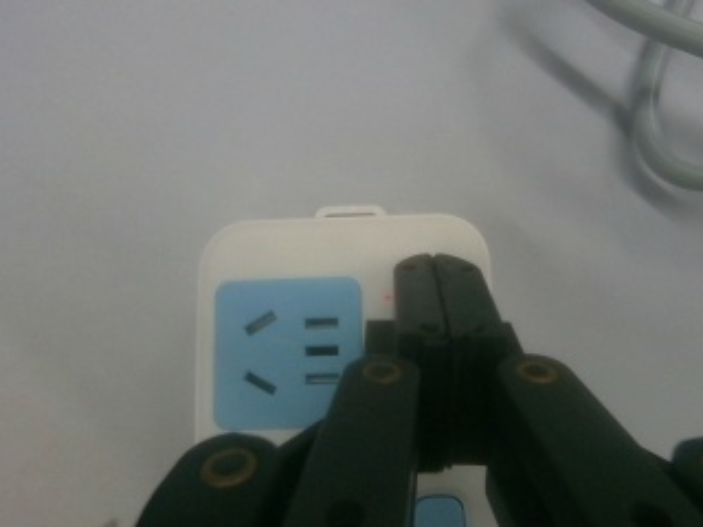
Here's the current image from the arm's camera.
depth reading for the spot at (80,121): 0.158m
Distance (the spot at (447,47), the spot at (633,387)): 0.120m
lens-to-spot at (438,154) distance: 0.148m
